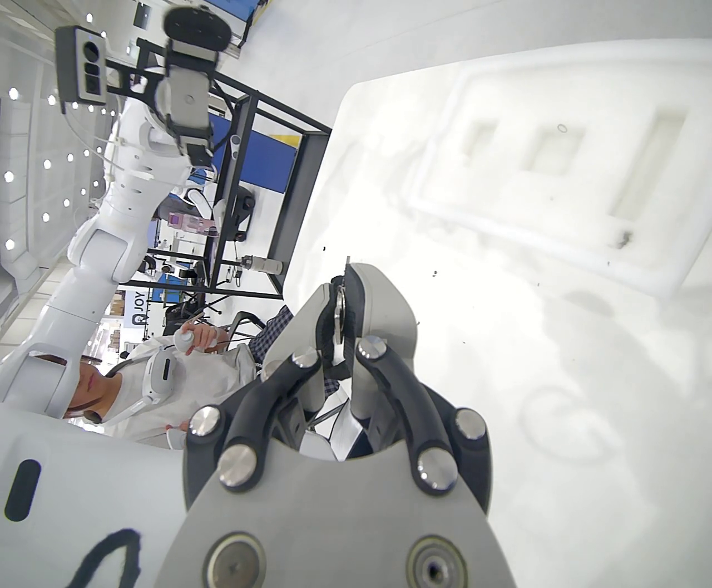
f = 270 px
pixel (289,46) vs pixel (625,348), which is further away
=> Farther: pixel (289,46)
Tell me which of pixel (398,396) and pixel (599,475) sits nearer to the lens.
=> Pixel (398,396) is closer.
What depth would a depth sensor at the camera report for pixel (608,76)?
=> The camera is 216 millimeters from pixel (608,76).
